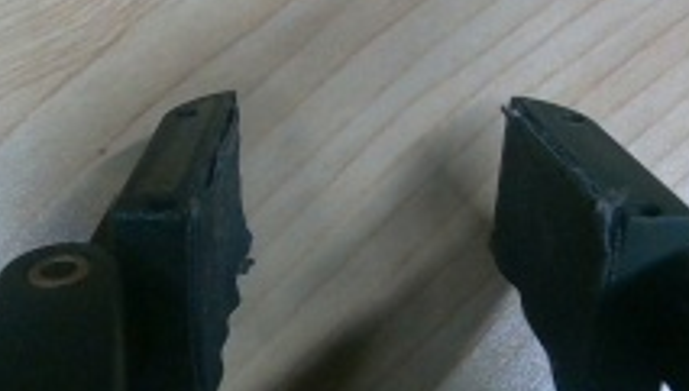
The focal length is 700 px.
> If I'm looking through this camera, how far away is pixel (205, 308)?
7.6 cm.
> Figure out the depth difference between pixel (370, 208) and the closer pixel (590, 276)
3.8 cm.
> How far from the camera would you say pixel (363, 46) is?
12.0 cm.
